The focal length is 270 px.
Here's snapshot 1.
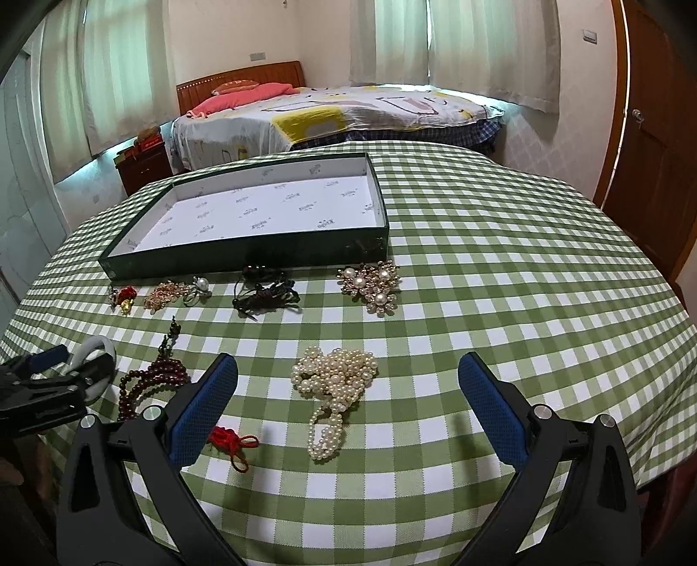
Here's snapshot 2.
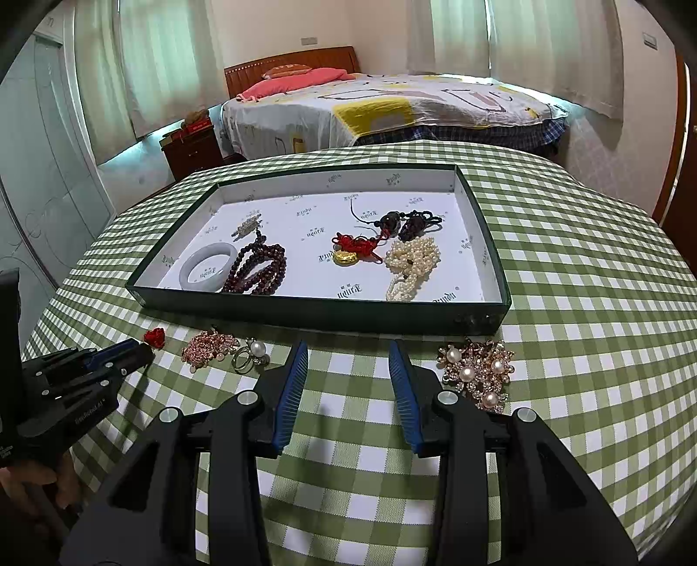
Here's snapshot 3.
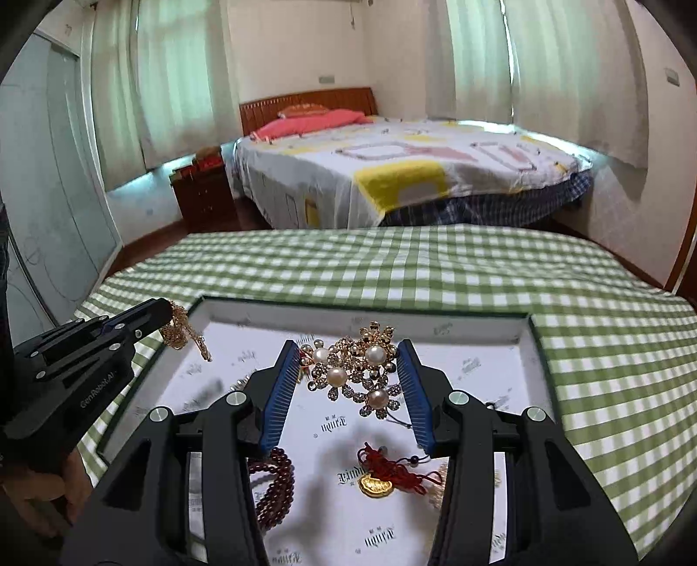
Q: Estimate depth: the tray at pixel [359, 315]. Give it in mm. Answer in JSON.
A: {"value_mm": 231}
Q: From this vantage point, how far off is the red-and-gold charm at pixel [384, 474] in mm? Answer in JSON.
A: {"value_mm": 135}
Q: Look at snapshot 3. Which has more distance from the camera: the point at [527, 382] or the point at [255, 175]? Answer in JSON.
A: {"value": "point at [255, 175]"}
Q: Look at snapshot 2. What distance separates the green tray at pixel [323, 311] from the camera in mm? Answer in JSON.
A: {"value_mm": 167}
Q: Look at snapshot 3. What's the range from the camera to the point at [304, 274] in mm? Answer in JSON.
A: {"value_mm": 344}
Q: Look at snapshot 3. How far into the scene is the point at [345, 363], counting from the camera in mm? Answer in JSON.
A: {"value_mm": 119}
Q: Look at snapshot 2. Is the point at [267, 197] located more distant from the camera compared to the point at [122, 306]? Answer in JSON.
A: {"value": true}
